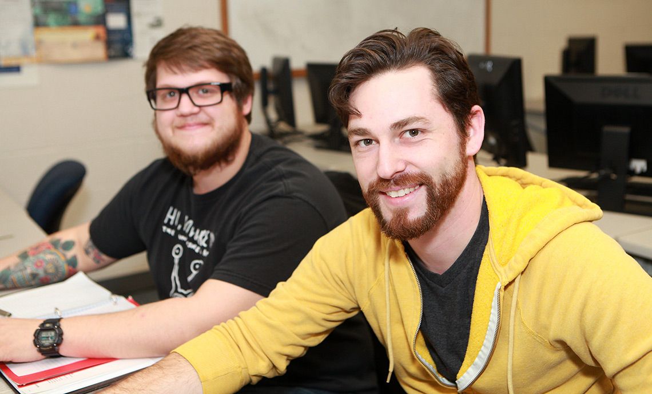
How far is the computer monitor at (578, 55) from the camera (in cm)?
464.5
